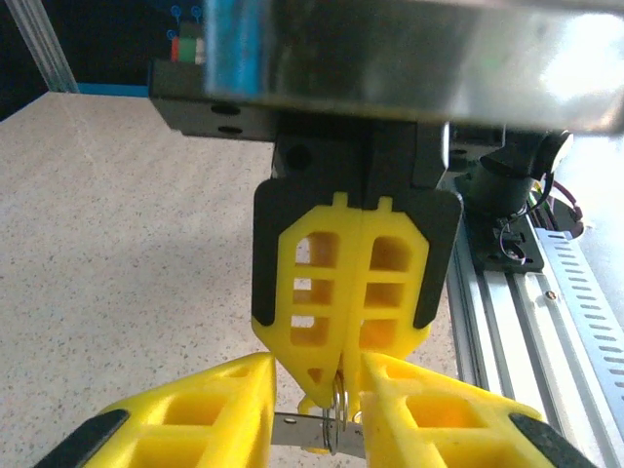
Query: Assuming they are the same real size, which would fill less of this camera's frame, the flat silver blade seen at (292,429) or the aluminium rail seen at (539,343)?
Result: the aluminium rail
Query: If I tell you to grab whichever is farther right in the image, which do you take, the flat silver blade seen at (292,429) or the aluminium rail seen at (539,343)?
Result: the aluminium rail
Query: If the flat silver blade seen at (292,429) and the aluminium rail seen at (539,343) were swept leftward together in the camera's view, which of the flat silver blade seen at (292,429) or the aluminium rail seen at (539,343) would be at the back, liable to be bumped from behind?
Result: the aluminium rail
